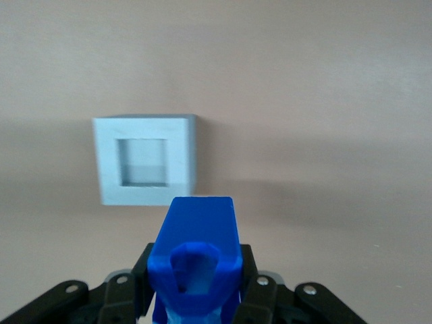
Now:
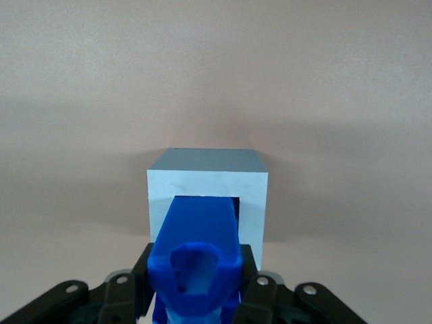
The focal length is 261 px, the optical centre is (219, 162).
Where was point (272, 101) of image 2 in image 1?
[205, 73]
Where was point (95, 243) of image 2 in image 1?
[67, 199]
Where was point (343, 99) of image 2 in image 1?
[264, 70]
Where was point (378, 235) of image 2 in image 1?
[306, 188]
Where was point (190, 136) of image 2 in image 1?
[141, 104]
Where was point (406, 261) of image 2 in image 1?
[333, 211]
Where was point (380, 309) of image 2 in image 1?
[315, 256]
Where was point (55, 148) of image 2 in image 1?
[31, 117]
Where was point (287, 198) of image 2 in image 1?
[225, 155]
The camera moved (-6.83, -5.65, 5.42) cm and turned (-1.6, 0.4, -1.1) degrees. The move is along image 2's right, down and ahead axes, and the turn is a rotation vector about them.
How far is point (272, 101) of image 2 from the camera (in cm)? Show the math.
In image 1: (205, 73)
Lens distortion: small
Without the rotation = (205, 73) rotated by (1.6, -0.4, 1.1) degrees = (205, 64)
Shift in x = 205 - 272 = -67 px
Pixels from centre = 205 - 219 = -14 px
Depth = (focal length × move right - pixels from centre × move ahead) / shift = (261 × (-6.83) - (-14) × 5.42) / (-67) = (-1782.63 - (-75.88)) / (-67) = -1706.75 / (-67) = 25.5 cm
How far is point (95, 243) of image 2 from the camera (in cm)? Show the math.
In image 1: (67, 199)
Lens distortion: small
Without the rotation = (67, 199) rotated by (1.6, -0.4, 1.1) degrees = (64, 189)
Shift in y = 189 - 243 = -54 px
Pixels from centre = 189 - 162 = 27 px
Depth = (focal length × move down - pixels from centre × move ahead) / shift = (261 × (-5.65) - 27 × 5.42) / (-54) = (-1474.65 - 146.34) / (-54) = -1620.99 / (-54) = 30.0 cm
